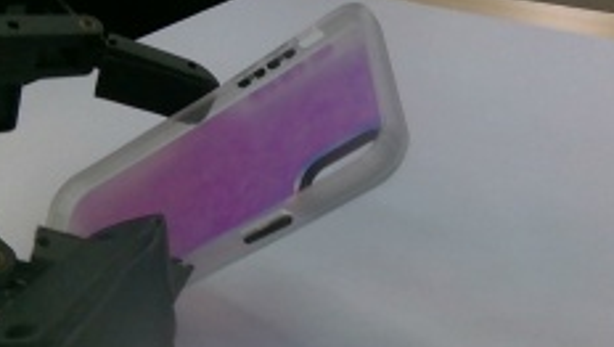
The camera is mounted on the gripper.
In this photo, of the case at (231, 162) and the surface at (88, 178), the more distant one is the surface at (88, 178).
Looking through the camera, the surface at (234, 279) is about 26.4 centimeters away.
Relative to the camera, the surface at (321, 284) sits at a depth of 25.0 centimeters.
Judging by eye, the surface at (207, 112) is 21.2 centimeters from the camera.
The straight-line distance between the case at (231, 162) and the surface at (234, 279) is 9.1 centimeters.
In this image, the depth of the surface at (223, 210) is roughly 17.5 centimeters.
